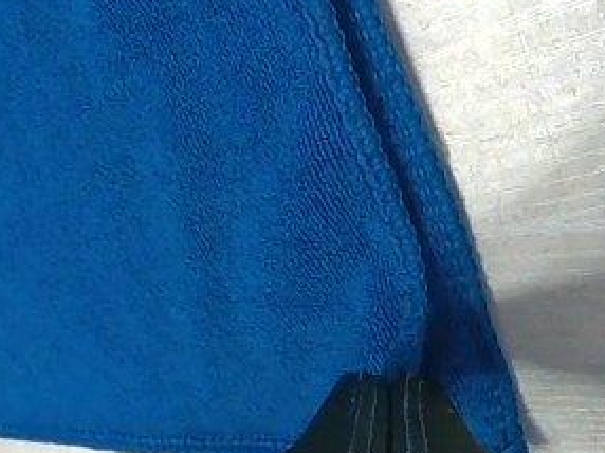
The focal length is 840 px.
What is the distance between pixel (7, 214) and pixel (417, 426), measured point to point? Give it in m. Roughly is fine.
=> About 0.16 m.
What's the distance from my viewpoint to pixel (523, 98)? Give it in m. Roughly is fine.
=> I'd estimate 0.12 m.
pixel (392, 320) further from lens than pixel (417, 426)
=> Yes
What is the distance between the camera and pixel (106, 413)? Give it in m. Roughly is fine.
=> I'd estimate 0.26 m.
